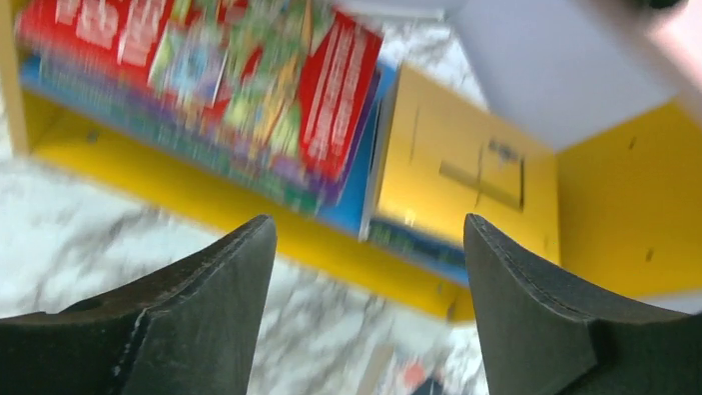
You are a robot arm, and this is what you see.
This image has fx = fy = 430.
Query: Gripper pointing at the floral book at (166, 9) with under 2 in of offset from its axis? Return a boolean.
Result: False
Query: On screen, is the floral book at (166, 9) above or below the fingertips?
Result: Above
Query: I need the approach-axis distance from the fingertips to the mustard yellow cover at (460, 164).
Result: 6.7 in
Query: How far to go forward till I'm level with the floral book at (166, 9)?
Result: 6.5 in
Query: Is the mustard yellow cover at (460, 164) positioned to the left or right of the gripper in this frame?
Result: Right
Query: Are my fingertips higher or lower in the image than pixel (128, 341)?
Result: Higher
